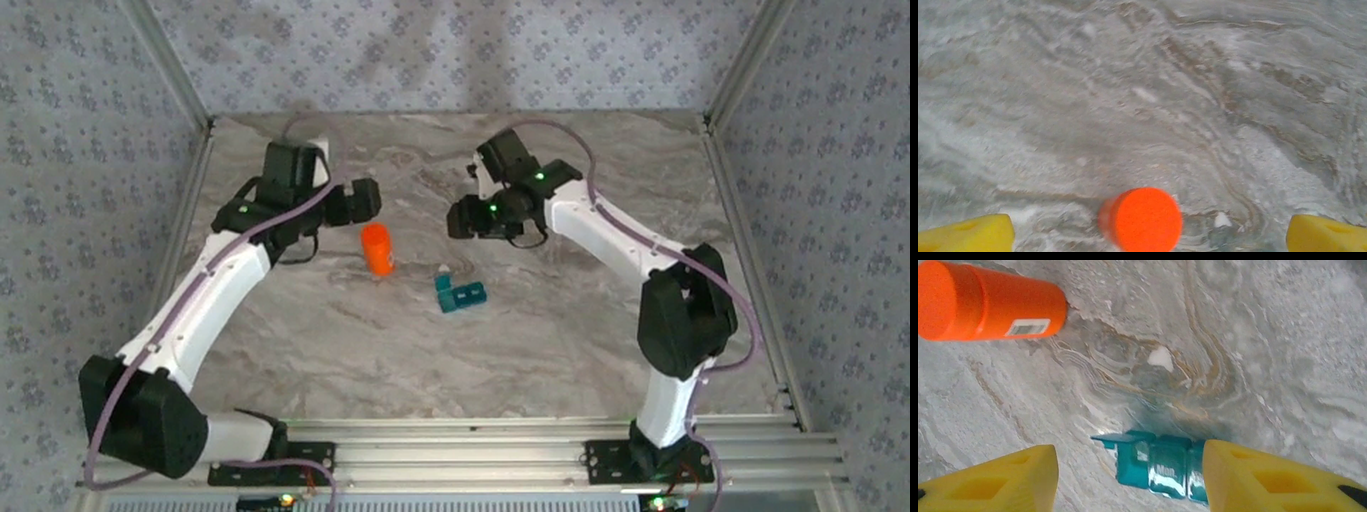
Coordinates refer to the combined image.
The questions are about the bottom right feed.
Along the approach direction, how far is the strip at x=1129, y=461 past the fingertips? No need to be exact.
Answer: 9 cm
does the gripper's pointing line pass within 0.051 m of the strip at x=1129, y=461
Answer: no
